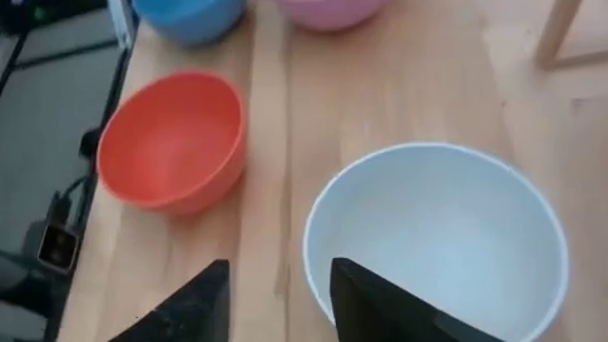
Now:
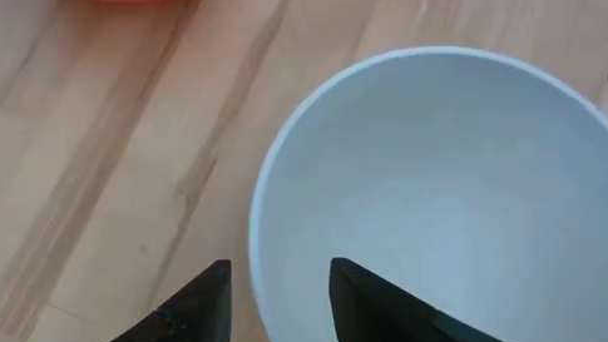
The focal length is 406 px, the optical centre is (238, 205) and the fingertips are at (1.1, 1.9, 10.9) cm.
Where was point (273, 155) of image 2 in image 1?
[307, 238]
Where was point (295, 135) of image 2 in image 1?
[317, 222]
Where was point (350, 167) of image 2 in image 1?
[364, 236]
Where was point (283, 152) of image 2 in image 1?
[313, 234]
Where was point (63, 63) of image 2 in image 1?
[186, 253]
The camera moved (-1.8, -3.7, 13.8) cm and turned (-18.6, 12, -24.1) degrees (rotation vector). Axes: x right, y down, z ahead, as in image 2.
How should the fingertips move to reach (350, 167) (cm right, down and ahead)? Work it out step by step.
In image 1: (364, 236)
Lens distortion: small
Without the rotation = (364, 236) rotated by (18.6, -12, 24.1) degrees = (282, 138)
Disparity in x = 282 - 350 = -68 px
Pixels from centre = 282 - 238 = 44 px
Depth = (focal length * move right - pixels from centre * move ahead) / disparity = (406 * (-1.8) - 44 * 13.8) / (-68) = (-730.8 - 607.2) / (-68) = -1338 / (-68) = 19.7 cm
Right of the camera = (x - centre x) * depth / focal length = (350 - 238) * 19.7 / 406 = 5.4 cm
Down from the camera = (y - centre y) * depth / focal length = (167 - 205) * 19.7 / 406 = -1.8 cm
Offset = (right, down, depth) - fingertips = (5.4, -1.8, 19.7) - (1.1, 1.9, 10.9) = (4.3, -3.7, 8.8) cm
Would the fingertips close on that exact spot? no
